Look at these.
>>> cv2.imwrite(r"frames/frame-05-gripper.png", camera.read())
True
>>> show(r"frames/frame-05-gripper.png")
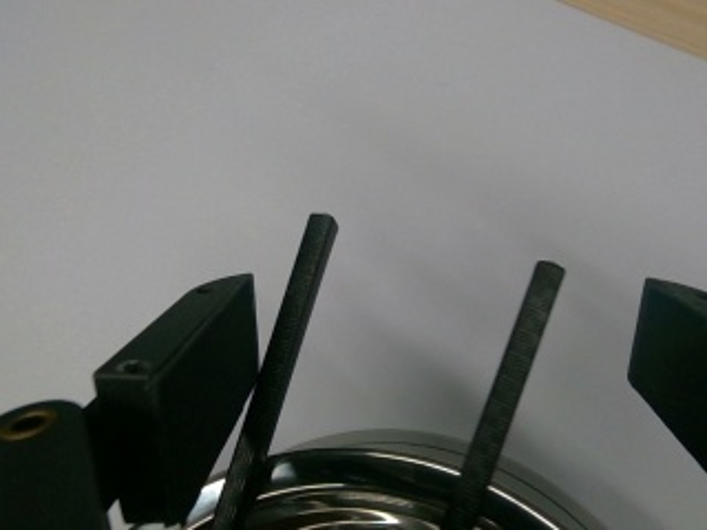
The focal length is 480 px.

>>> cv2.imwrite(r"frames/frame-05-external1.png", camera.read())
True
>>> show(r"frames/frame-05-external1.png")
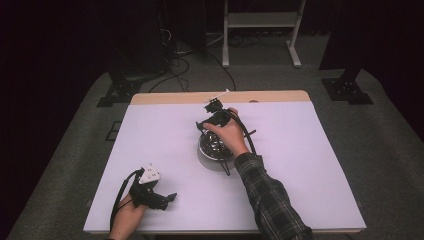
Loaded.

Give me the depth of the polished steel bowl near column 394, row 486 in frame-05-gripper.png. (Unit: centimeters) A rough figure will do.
I'd estimate 9 cm.
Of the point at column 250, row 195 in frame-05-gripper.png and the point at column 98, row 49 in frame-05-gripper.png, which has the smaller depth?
It looks like the point at column 250, row 195 in frame-05-gripper.png is nearer.
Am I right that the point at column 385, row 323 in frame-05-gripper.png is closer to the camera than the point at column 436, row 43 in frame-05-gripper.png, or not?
Yes.
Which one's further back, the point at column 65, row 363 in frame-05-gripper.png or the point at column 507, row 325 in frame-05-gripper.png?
Farther: the point at column 65, row 363 in frame-05-gripper.png
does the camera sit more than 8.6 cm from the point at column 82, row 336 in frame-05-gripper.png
Yes.
